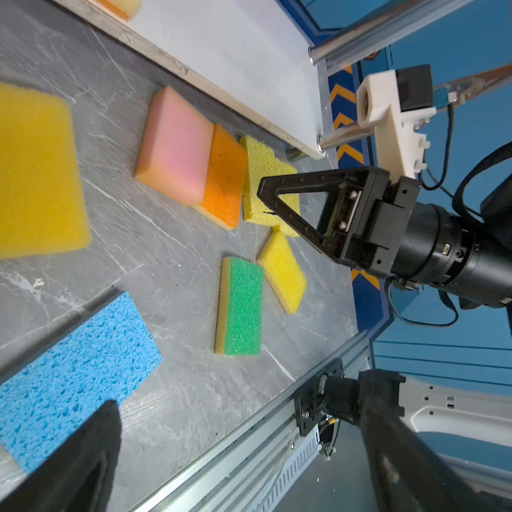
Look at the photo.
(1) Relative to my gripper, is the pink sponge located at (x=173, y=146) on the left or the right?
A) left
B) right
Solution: A
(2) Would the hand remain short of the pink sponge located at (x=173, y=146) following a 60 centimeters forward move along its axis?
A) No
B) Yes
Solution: A
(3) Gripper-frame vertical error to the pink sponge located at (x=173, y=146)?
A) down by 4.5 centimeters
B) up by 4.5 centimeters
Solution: B
